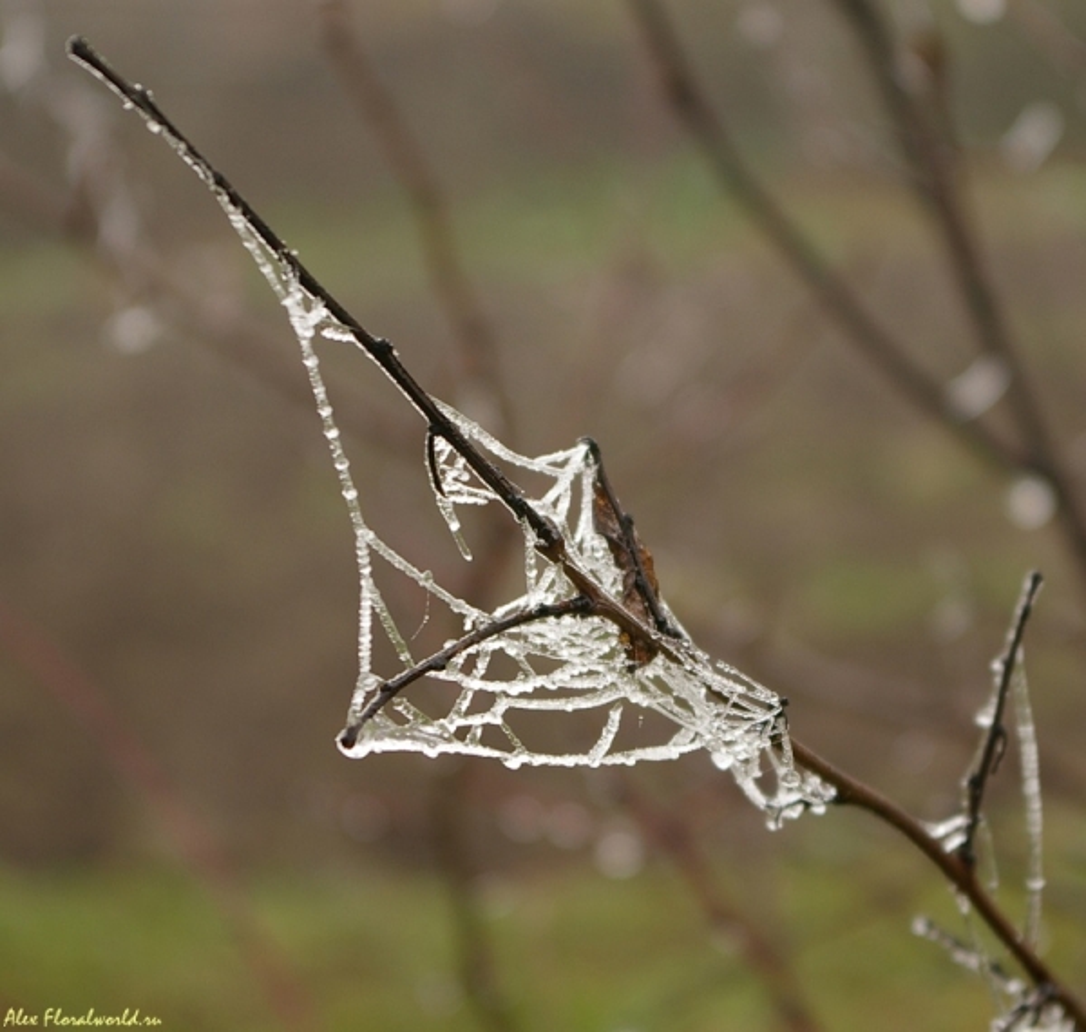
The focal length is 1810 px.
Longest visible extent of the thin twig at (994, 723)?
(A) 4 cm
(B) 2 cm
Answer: (A) 4 cm
